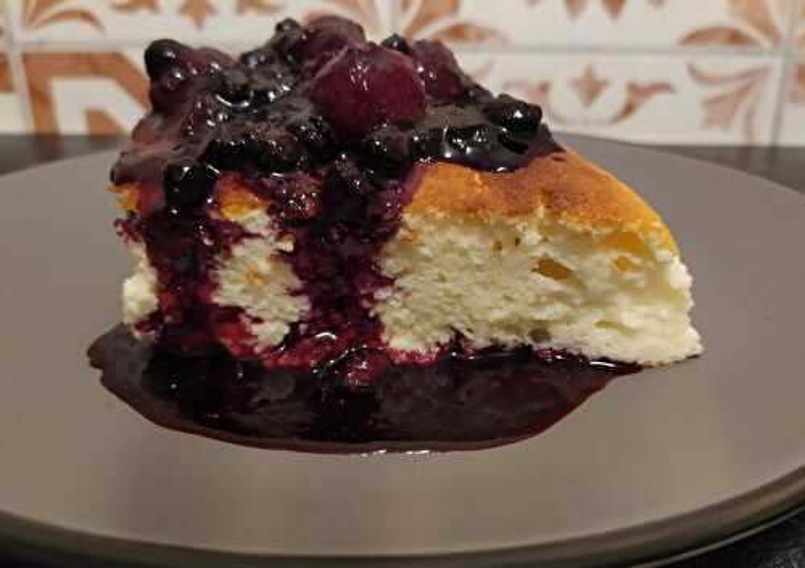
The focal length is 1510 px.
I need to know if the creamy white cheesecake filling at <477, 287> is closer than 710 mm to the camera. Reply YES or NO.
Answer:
YES.
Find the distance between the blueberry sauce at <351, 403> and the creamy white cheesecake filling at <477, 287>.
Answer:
36 mm.
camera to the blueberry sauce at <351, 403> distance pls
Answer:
285 mm.
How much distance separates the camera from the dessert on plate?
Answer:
291 mm.
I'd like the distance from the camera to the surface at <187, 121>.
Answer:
301 mm.
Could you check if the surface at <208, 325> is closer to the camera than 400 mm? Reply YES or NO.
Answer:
YES.
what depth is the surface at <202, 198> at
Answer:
290 mm.
